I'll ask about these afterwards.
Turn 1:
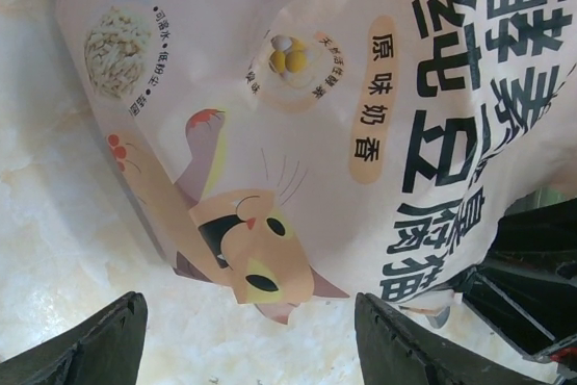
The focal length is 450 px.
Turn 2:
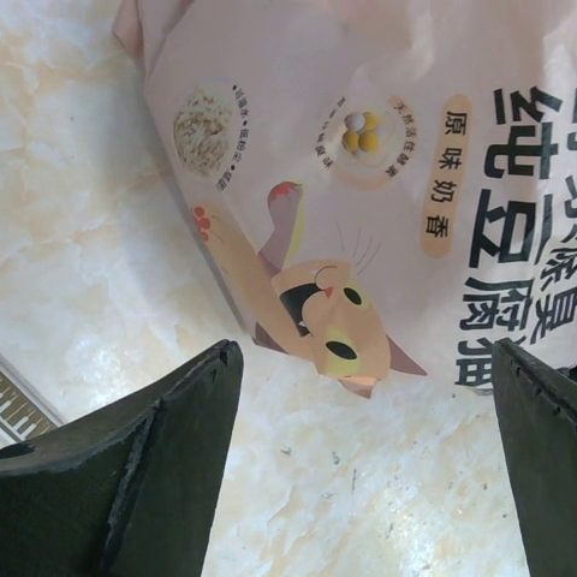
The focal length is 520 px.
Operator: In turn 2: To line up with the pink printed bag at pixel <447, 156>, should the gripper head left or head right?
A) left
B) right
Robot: B
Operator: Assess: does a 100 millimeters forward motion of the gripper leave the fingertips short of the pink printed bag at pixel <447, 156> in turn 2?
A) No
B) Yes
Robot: A
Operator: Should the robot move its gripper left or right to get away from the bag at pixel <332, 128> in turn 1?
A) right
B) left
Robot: B
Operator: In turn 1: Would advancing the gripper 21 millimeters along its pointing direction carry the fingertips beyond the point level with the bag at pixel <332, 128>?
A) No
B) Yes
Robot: A
